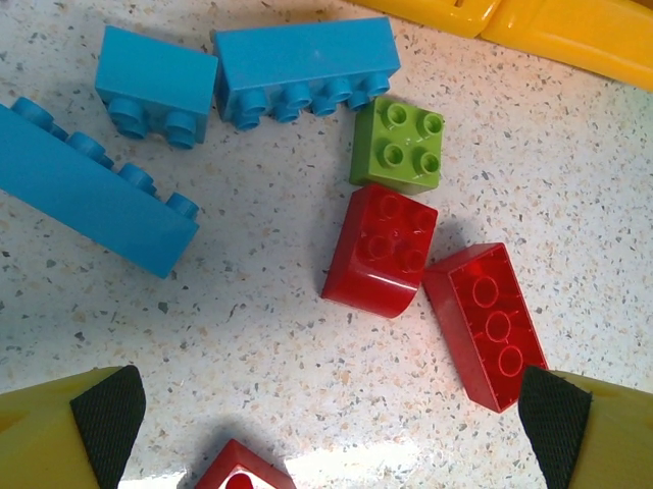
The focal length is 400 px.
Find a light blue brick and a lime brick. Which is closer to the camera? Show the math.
Light blue brick: at (59, 173), depth ≈ 10.6 cm
Lime brick: at (398, 137), depth ≈ 15.7 cm
Compare the depths: 10.6 < 15.7
Closer to the camera: light blue brick
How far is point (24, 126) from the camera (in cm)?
10.4
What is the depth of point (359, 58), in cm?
13.9
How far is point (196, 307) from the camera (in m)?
0.147
